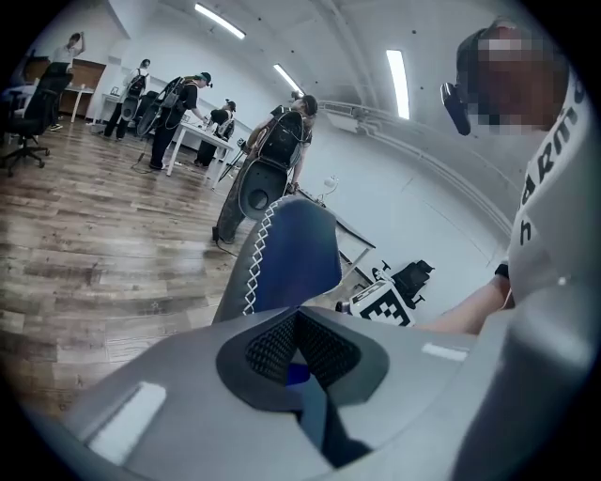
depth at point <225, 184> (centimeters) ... 266.2
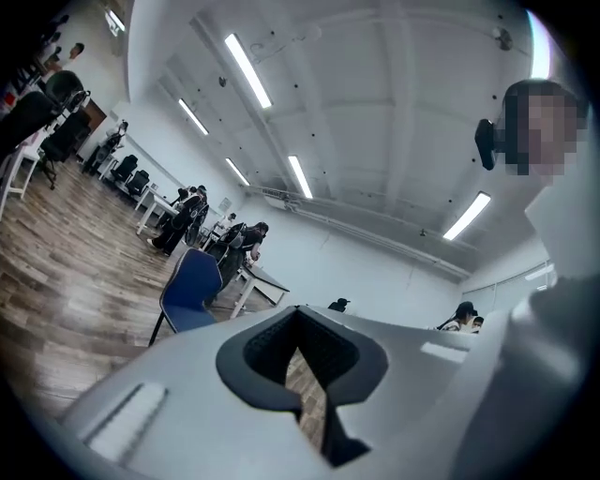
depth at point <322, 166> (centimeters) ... 345.7
